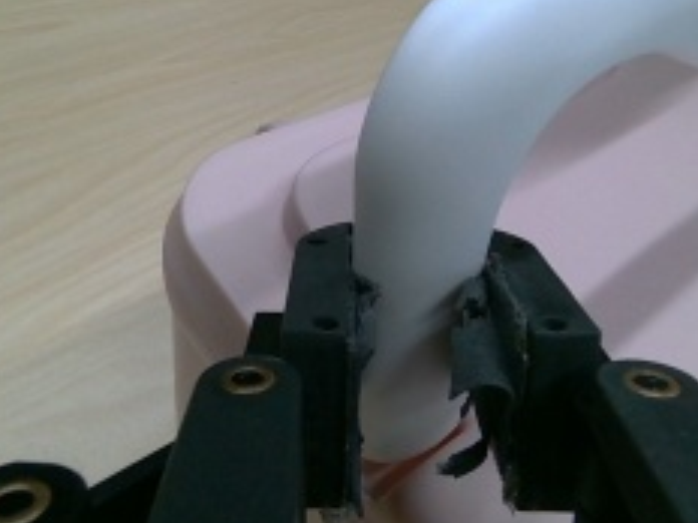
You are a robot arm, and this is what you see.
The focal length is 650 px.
Relative to the camera, the white handle at pixel (621, 25) sits at a depth of eight centimetres.
From the white handle at pixel (621, 25) to the point at (299, 371) it is six centimetres.
Out of the point at (160, 356) and the point at (242, 368), closest to the camera is the point at (242, 368).
The camera sees the point at (356, 350) at a depth of eight centimetres.
The additional distance from the camera to the point at (654, 314), beyond the point at (299, 371), is six centimetres.
Depth-wise, of the point at (600, 172) and the point at (326, 232), the nearer is the point at (326, 232).
The real-world distance between the point at (160, 356) and the point at (326, 232) is approximately nineteen centimetres.
